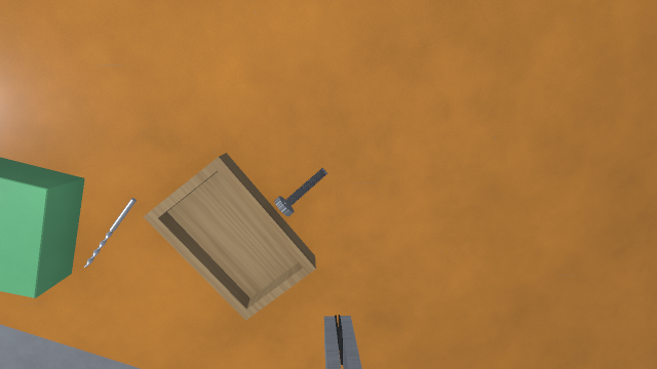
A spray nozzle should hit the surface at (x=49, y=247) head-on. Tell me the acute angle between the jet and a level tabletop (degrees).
Around 0 deg.
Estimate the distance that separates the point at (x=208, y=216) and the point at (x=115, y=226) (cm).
Around 6.2 cm.
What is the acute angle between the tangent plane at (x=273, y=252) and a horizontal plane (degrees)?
Around 0 deg.
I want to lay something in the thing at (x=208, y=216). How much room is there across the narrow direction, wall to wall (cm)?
Around 4.7 cm.
